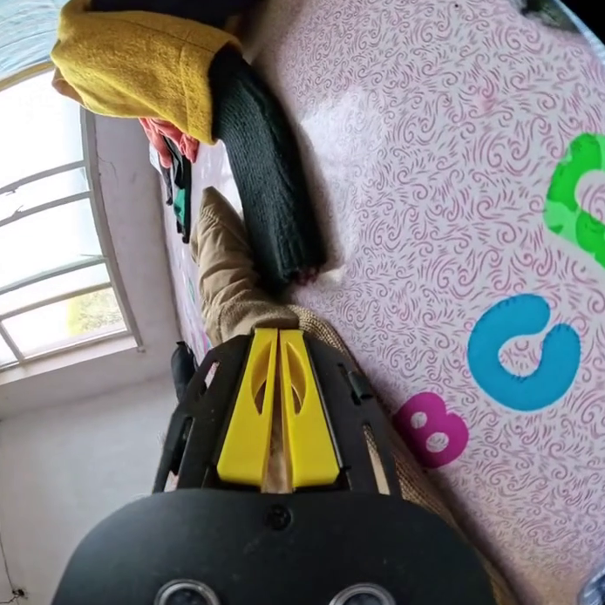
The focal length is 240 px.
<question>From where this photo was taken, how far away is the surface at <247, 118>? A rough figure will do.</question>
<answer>about 21 centimetres</answer>
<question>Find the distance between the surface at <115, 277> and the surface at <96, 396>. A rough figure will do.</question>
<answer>about 173 centimetres</answer>
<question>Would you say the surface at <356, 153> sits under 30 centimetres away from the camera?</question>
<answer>yes</answer>
